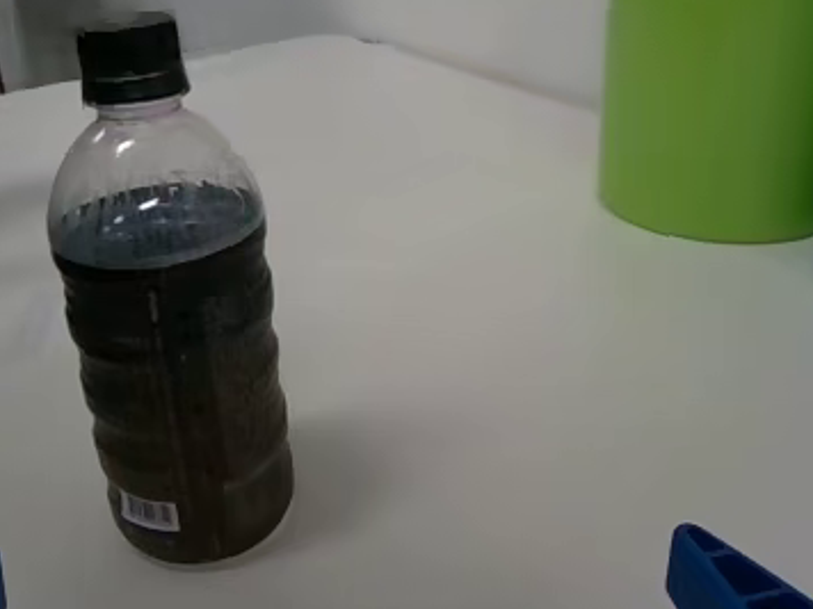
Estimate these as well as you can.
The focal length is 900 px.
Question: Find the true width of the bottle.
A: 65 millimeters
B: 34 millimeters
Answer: A

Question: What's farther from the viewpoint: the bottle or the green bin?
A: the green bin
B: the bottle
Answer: A

